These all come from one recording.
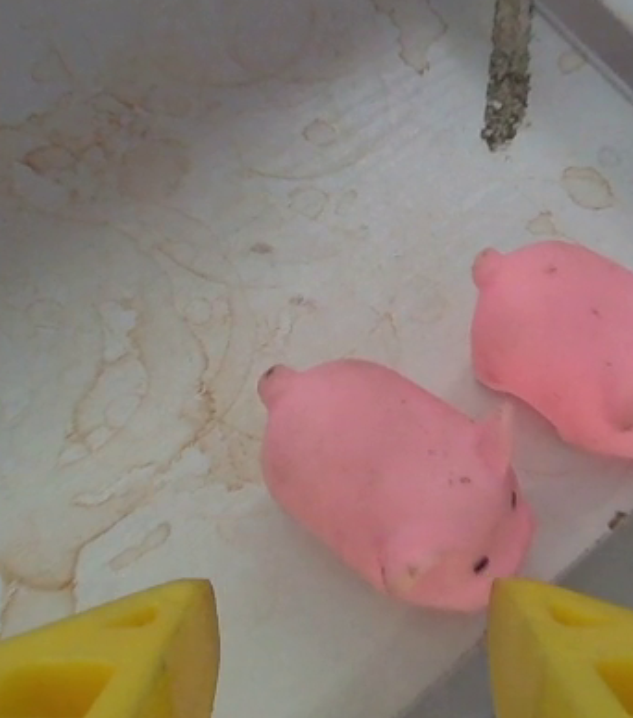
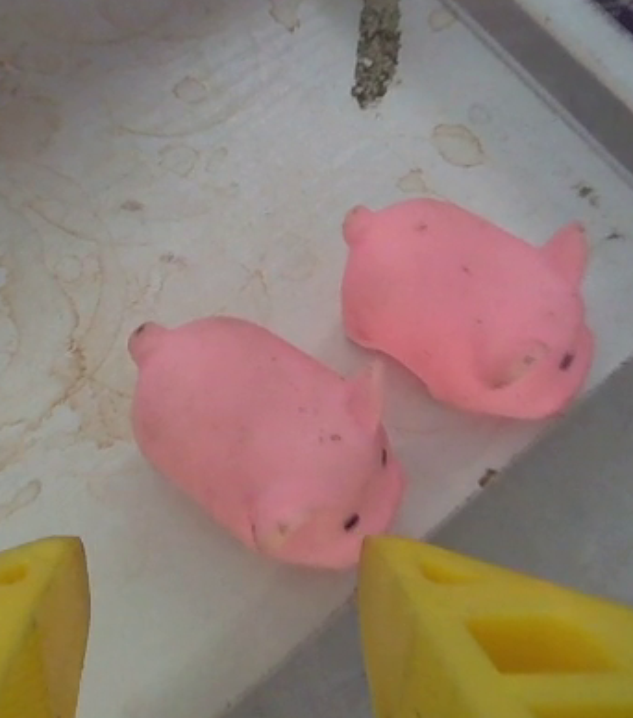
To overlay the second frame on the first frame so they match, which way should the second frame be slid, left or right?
right

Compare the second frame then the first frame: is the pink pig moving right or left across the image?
right

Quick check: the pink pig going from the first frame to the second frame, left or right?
left

